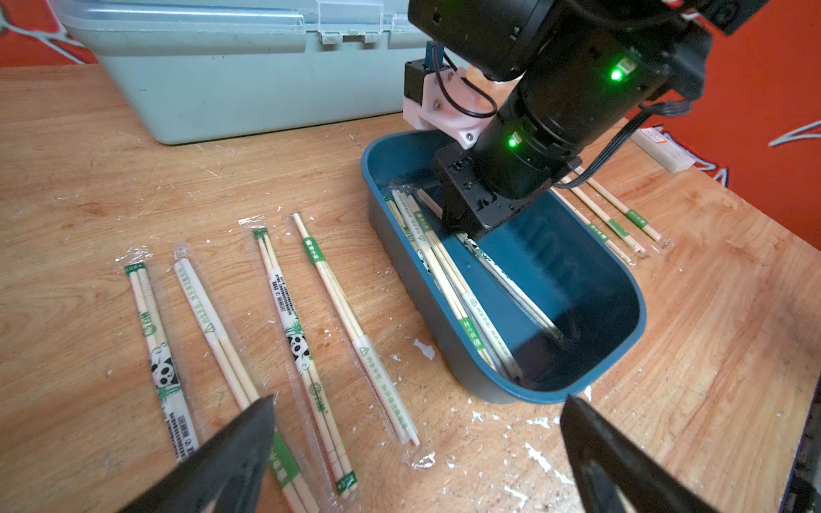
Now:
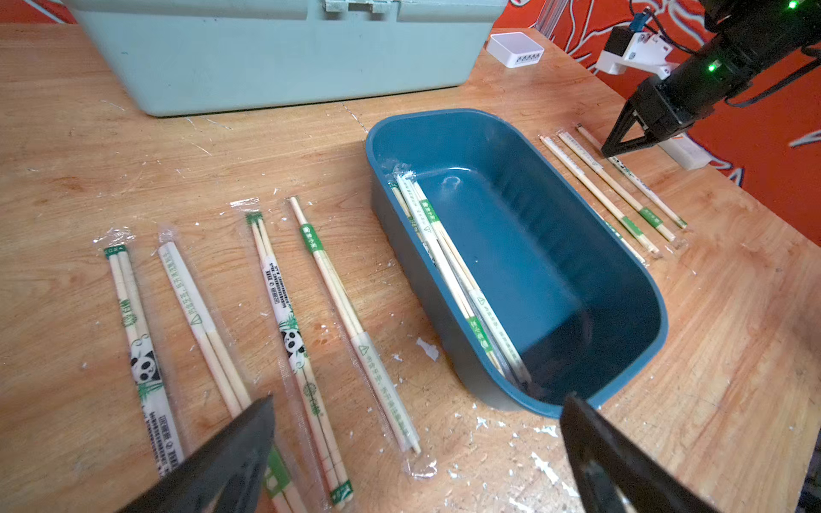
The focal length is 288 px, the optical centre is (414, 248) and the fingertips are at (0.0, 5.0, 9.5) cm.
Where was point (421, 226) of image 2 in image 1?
[416, 235]
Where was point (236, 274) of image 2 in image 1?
[245, 286]
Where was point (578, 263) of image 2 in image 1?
[565, 264]
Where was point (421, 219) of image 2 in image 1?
[416, 229]
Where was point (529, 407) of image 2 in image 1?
[521, 398]
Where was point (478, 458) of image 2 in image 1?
[474, 449]
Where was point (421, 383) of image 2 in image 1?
[419, 381]
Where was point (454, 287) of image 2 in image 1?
[448, 291]
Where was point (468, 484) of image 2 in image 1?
[464, 473]
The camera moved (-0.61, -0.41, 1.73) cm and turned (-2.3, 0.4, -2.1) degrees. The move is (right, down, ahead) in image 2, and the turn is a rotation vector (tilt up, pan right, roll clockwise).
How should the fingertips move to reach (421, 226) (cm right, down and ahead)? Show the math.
Match in image 1: (416, 235)
Lens distortion: small
Corrected for the turn = (416, 235) rotated by (2.3, -0.4, 2.1) degrees = (415, 223)
Shift in x = 415 − 421 = -6 px, too small to triangulate
Depth by eye ≈ 26.2 cm
Right of the camera = (x − centre x) × depth / focal length = (421 − 414) × 26.2 / 288 = 0.6 cm
Down from the camera = (y − centre y) × depth / focal length = (226 − 248) × 26.2 / 288 = -2.0 cm
Offset = (right, down, depth) − fingertips = (0.6, -2.0, 26.2) − (0.0, 5.0, 9.5) = (0.6, -7.0, 16.7) cm
Between the fingers? no
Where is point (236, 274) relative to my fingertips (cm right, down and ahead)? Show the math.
Match in image 1: (245, 286)
Lens distortion: small
Corrected for the turn = (245, 286) rotated by (2.3, -0.4, 2.1) degrees = (242, 268)
Shift in x = 242 − 236 = 6 px, too small to triangulate
Depth by eye ≈ 21.1 cm
Right of the camera = (x − centre x) × depth / focal length = (236 − 414) × 21.1 / 288 = -13.0 cm
Down from the camera = (y − centre y) × depth / focal length = (274 − 248) × 21.1 / 288 = 1.9 cm
Offset = (right, down, depth) − fingertips = (-13.0, 1.9, 21.1) − (0.0, 5.0, 9.5) = (-13.0, -3.1, 11.6) cm
Between the fingers? no
